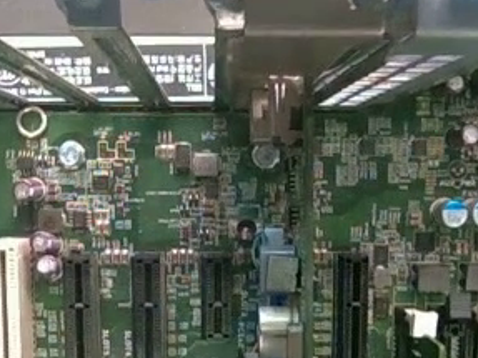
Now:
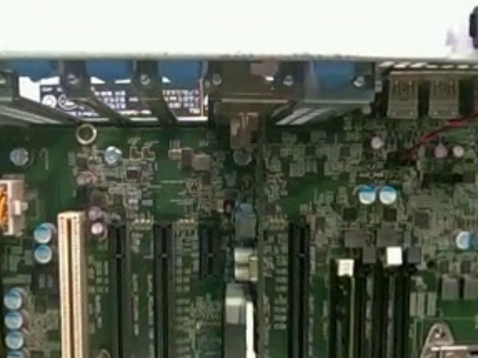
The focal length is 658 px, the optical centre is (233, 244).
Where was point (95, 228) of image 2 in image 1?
[44, 264]
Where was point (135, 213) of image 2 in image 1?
[106, 241]
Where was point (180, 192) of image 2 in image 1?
[173, 208]
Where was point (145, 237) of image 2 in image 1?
[121, 275]
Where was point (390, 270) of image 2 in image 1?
out of view
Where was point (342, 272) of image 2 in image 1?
[420, 331]
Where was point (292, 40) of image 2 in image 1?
out of view
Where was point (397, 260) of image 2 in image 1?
out of view
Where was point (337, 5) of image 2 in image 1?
out of view
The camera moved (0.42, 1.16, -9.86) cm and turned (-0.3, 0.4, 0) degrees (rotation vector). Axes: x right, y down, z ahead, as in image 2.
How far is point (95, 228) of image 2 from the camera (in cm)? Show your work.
Same point in image 1: (44, 264)
Lens distortion: small
Corrected for the turn = (44, 264) rotated by (0.3, -0.4, 0) degrees = (39, 261)
Parallax in x = 39 - 95 = -56 px
Pixels from centre = 39 - 233 = -194 px
Depth = (focal length * move right - pixels from centre * move ahead) / parallax = (658 * 0.42 - (-194) * (-9.86)) / (-56) = (276.36 - 1912.84) / (-56) = -1636.48 / (-56) = 29.2 cm
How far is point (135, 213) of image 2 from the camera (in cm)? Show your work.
Same point in image 1: (106, 241)
Lens distortion: small
Corrected for the turn = (106, 241) rotated by (0.3, -0.4, 0) degrees = (101, 238)
Parallax in x = 101 - 135 = -34 px
Pixels from centre = 101 - 233 = -132 px
Depth = (focal length * move right - pixels from centre * move ahead) / parallax = (658 * 0.42 - (-132) * (-9.86)) / (-34) = (276.36 - 1301.52) / (-34) = -1025.16 / (-34) = 30.2 cm
